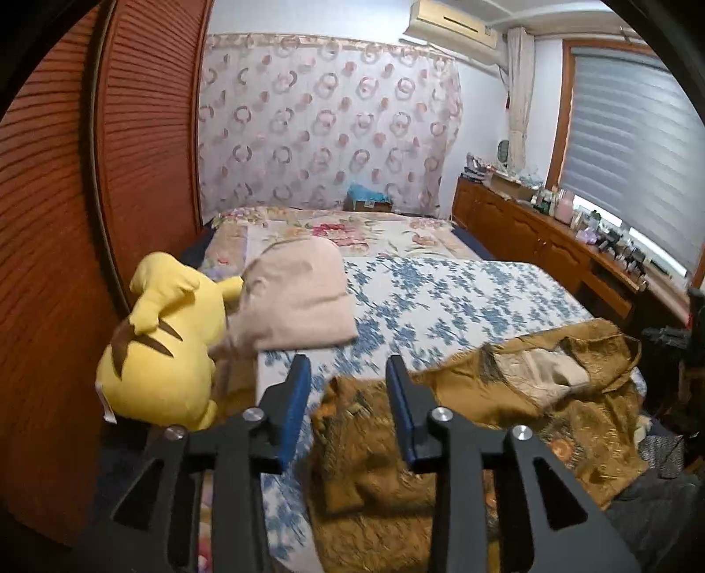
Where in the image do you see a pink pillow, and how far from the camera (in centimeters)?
(300, 300), 34.2 centimeters

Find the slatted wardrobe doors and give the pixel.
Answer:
(66, 265)

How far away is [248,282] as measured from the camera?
39.1cm

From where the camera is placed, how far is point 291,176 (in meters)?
2.006

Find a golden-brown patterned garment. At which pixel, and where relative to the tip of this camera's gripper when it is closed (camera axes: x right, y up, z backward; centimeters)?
(507, 414), offset (15.6, -8.5, -8.6)

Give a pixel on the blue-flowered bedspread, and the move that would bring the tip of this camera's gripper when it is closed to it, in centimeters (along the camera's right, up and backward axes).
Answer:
(441,300), offset (15.0, 2.3, -29.8)

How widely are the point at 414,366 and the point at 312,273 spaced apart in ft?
0.615

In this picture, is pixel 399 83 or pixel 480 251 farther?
pixel 399 83

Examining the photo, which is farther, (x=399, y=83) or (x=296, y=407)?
(x=399, y=83)

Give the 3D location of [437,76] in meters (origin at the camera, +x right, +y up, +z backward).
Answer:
(0.745, 1.845, -1.663)

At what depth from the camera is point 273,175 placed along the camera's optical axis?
6.456 feet

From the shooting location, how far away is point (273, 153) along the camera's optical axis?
186.8 centimetres

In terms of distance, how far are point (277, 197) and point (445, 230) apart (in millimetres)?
1346

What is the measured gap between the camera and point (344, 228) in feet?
4.546

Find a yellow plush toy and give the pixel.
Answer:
[163, 353]

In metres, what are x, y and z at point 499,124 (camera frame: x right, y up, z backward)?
(1.466, 1.665, -1.987)

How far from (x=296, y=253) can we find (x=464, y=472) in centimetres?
39.5

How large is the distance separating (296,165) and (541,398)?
2.171 metres

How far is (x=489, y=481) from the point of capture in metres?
0.119

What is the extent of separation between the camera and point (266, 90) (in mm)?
1556

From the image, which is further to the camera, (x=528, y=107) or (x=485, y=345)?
(x=528, y=107)

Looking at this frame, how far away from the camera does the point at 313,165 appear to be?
78.66 inches
